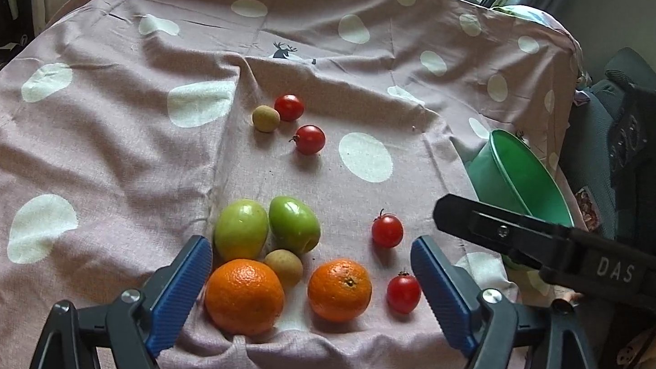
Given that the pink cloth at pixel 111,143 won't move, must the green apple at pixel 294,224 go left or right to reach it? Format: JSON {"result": "left"}
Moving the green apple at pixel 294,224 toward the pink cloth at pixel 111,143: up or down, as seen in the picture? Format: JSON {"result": "up"}
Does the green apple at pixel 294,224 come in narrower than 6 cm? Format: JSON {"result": true}
